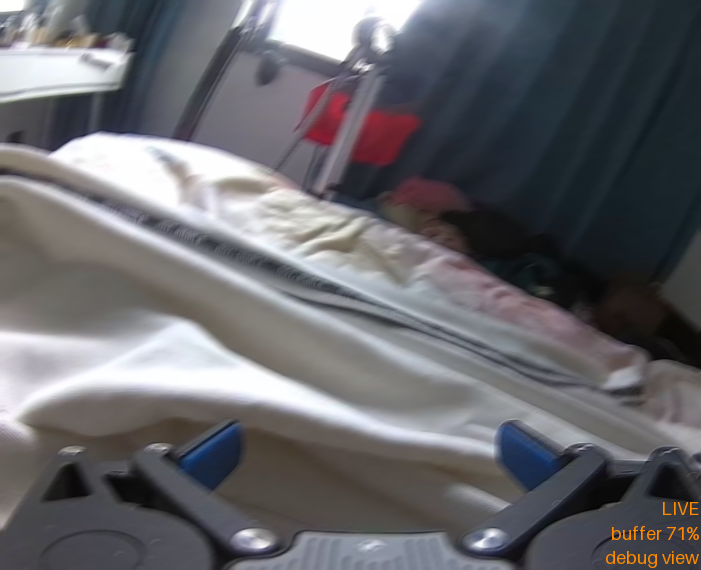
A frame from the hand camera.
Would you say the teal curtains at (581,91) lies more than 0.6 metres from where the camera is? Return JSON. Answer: {"estimate": true}
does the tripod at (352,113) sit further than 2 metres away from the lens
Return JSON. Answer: {"estimate": false}
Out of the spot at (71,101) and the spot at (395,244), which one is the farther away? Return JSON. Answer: {"estimate": "spot at (71,101)"}
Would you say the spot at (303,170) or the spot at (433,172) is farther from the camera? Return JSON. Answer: {"estimate": "spot at (433,172)"}
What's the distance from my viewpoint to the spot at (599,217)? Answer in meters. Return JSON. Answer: {"estimate_m": 1.51}
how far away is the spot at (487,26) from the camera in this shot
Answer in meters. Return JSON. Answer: {"estimate_m": 1.30}
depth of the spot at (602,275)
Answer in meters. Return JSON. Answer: {"estimate_m": 1.57}
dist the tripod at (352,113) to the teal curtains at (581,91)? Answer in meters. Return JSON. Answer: {"estimate_m": 1.07}
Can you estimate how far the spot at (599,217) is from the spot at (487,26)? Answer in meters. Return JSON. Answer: {"estimate_m": 0.97}
